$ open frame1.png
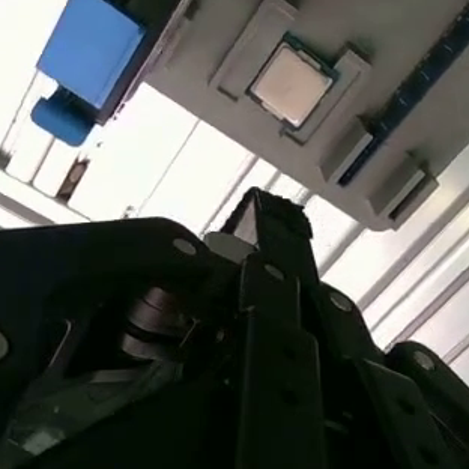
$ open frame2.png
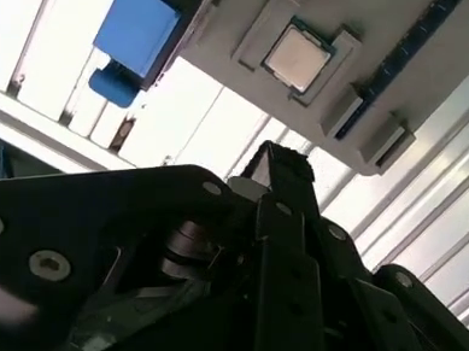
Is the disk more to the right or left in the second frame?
Left
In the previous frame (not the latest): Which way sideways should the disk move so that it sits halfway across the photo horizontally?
Right
